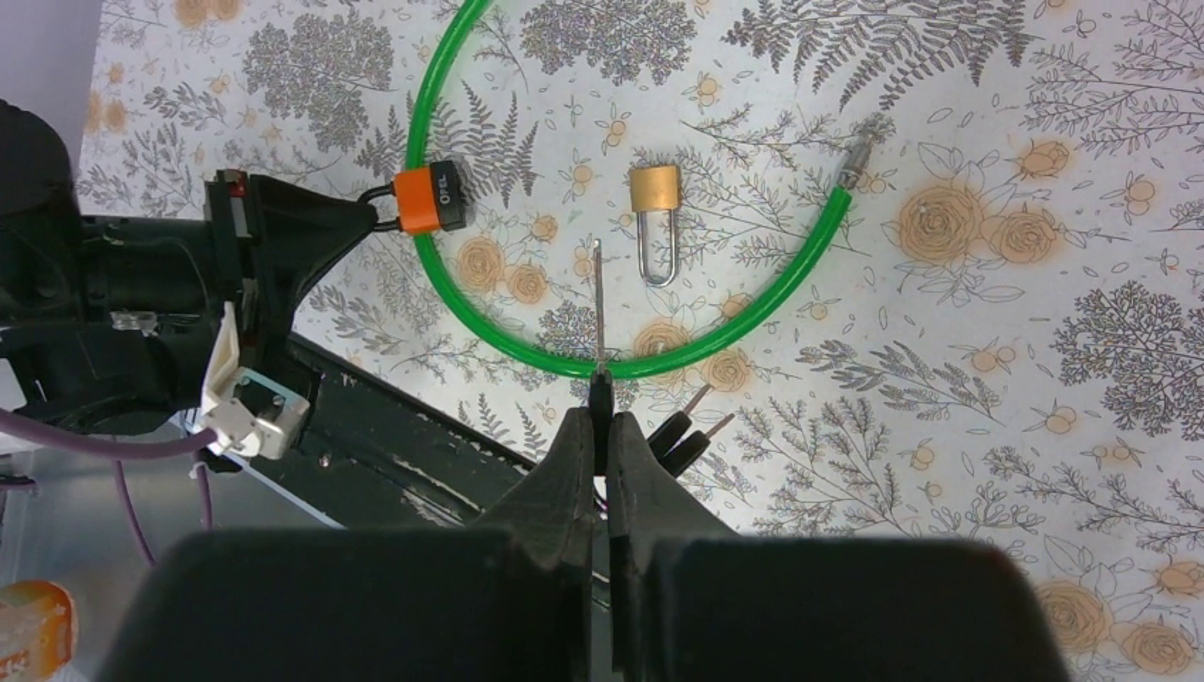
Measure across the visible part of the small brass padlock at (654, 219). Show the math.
Actual size ≈ 7.3 cm
Opposite edges: (654, 166), (654, 286)
Apparent size = 286 - 166 = 120 px
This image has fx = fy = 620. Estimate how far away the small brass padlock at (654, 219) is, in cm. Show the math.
Depth = focal length * actual size / apparent size = 620 * 7.3 / 120 = 37.7 cm
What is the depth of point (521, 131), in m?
0.42
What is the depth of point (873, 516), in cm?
35.5
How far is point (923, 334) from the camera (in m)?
0.34
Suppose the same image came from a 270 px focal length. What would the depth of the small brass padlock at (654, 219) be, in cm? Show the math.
Depth = focal length * actual size / apparent size = 270 * 7.3 / 120 = 16.4 cm
